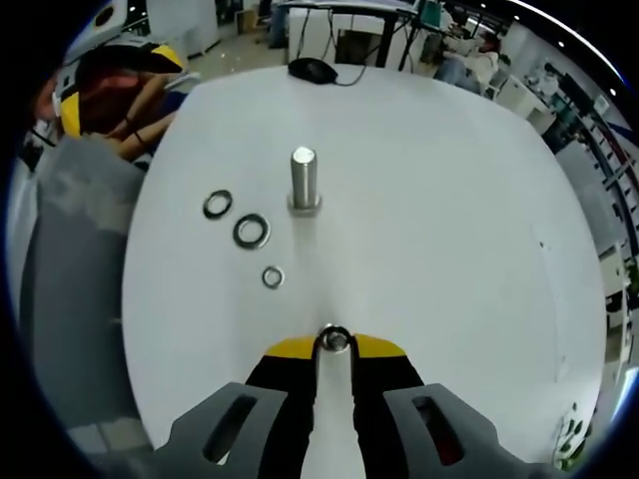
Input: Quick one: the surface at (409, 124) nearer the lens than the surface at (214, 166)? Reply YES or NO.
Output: NO
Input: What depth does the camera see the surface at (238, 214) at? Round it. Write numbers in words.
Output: nineteen centimetres
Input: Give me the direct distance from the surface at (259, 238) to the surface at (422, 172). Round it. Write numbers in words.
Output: twenty centimetres
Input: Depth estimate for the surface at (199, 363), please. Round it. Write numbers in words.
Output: fourteen centimetres
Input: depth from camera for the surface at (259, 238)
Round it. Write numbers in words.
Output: nineteen centimetres
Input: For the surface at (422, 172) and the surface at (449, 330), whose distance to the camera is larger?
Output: the surface at (422, 172)
